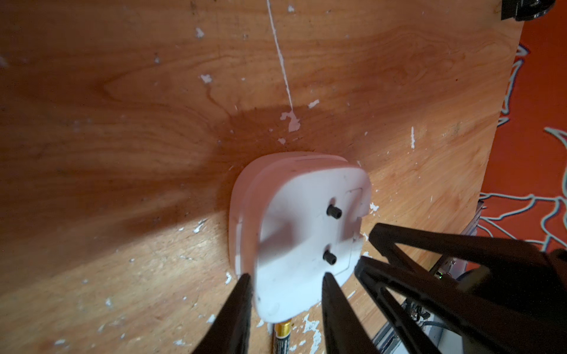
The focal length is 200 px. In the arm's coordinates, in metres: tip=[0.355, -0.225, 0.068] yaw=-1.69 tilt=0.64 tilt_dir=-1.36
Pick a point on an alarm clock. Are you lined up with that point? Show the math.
Alarm clock: at (294, 215)
Going straight down, the gripper lands at: (277, 272)
Error right in the image ≈ 0.010 m
Error up in the image ≈ 0.027 m
Image right, in the arm's axes = (cos(yaw), sin(yaw)) = (cos(-1.69), sin(-1.69)) = (-0.119, -0.993)
Image up, in the arm's axes = (-sin(yaw), cos(yaw)) = (0.993, -0.119)
Move = error right × image right + error up × image up = 0.010 × (-0.119, -0.993) + 0.027 × (0.993, -0.119) = (0.026, -0.013) m
New position = tip + move = (0.355, -0.225) + (0.026, -0.013) = (0.381, -0.238) m
Distance to move = √(0.026² + (-0.013)²) = 0.029 m
Lined up (within 0.02 m)? 0.029 ≥ 0.02, so no
